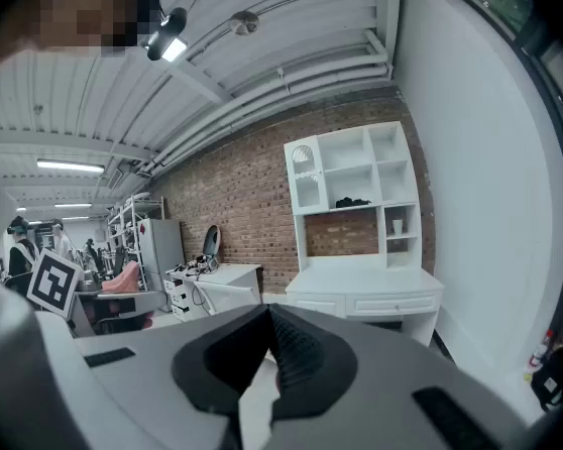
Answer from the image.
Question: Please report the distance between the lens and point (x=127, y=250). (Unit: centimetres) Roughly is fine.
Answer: The camera is 216 cm from point (x=127, y=250).

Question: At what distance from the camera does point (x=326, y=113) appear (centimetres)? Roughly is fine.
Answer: Looks like 146 cm.

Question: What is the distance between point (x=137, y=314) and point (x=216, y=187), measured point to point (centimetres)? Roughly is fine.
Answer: I'd say 214 cm.

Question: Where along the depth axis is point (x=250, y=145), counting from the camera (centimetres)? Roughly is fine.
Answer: Approximately 181 cm.

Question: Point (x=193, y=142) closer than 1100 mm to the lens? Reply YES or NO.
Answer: NO

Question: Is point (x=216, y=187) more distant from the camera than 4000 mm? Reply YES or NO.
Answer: NO

